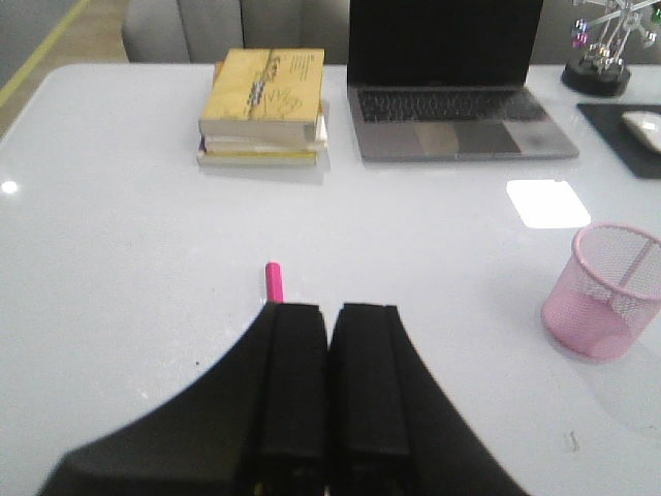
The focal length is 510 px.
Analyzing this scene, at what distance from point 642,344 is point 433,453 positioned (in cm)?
49.8

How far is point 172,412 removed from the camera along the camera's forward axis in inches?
2.92

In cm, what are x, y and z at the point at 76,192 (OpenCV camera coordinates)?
(-30.2, -3.8, 60.5)

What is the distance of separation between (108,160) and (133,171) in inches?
1.65

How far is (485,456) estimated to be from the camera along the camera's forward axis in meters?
0.071

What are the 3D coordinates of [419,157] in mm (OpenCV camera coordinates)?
(118, -90, 675)

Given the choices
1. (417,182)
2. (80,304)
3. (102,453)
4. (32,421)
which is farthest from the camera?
(417,182)

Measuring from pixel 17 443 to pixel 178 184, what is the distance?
0.325 meters

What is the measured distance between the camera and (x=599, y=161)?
0.701 m

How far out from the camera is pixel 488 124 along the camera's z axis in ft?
2.440

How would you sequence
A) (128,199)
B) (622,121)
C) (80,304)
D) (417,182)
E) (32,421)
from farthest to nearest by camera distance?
(622,121) → (417,182) → (128,199) → (80,304) → (32,421)

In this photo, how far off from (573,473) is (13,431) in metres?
0.430

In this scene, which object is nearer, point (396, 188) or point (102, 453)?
point (102, 453)

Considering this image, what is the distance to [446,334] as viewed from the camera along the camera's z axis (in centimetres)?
47.8

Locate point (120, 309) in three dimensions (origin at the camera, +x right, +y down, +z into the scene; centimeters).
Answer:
(-20.0, 8.0, 48.3)

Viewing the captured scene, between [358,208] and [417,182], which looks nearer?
[358,208]

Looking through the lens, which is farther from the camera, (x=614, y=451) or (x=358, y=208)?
(x=358, y=208)

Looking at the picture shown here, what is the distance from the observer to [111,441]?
6.6cm

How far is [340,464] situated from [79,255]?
1.738 ft

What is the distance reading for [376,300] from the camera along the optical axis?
50.5 cm

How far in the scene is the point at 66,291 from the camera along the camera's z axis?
19.54 inches

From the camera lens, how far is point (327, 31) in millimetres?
1085

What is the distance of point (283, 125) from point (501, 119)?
0.341 meters
